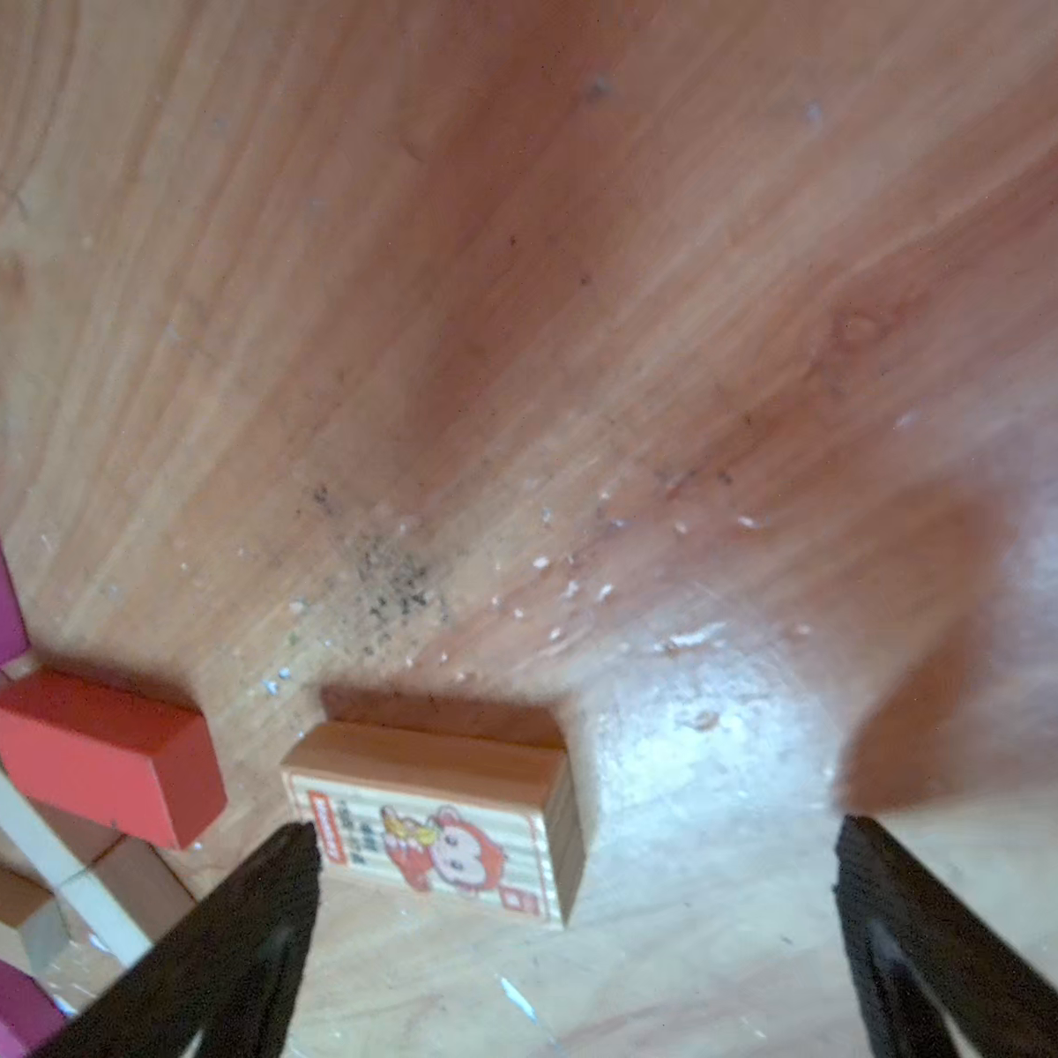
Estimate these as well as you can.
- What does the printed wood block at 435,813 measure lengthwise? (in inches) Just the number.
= 2.5
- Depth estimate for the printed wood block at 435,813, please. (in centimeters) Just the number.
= 11.5
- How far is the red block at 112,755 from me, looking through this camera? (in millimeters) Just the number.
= 144
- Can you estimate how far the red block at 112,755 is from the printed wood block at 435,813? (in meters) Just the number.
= 0.091
